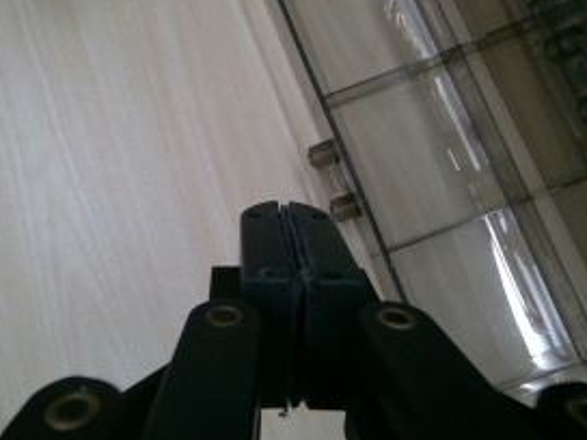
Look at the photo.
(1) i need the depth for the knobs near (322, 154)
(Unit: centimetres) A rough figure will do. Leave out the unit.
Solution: 20
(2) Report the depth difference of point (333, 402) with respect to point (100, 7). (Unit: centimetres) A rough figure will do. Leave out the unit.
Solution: -14
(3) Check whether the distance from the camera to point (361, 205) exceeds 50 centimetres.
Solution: no
